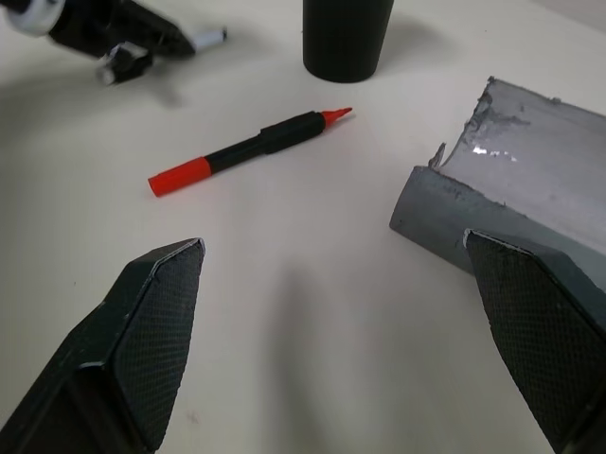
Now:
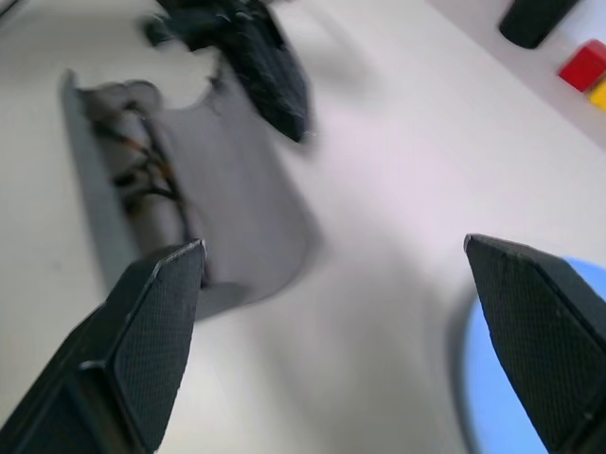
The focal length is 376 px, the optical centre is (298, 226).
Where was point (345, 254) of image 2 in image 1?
out of view
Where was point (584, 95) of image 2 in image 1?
out of view
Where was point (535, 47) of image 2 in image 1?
out of view
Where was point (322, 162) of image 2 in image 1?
hidden
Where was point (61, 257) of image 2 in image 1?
[205, 396]
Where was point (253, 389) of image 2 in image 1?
out of view
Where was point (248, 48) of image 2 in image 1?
moved
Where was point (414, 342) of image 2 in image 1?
out of view
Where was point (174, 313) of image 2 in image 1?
on the gripper
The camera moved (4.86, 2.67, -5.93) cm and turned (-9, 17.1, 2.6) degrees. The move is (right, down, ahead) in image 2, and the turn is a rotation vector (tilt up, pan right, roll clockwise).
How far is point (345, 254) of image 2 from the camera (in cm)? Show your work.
Match in image 1: out of view, so can't triangulate
Depth by eye ≈ 22.5 cm
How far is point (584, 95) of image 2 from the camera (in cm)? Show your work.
Match in image 1: out of view, so can't triangulate
Depth by eye ≈ 44.6 cm
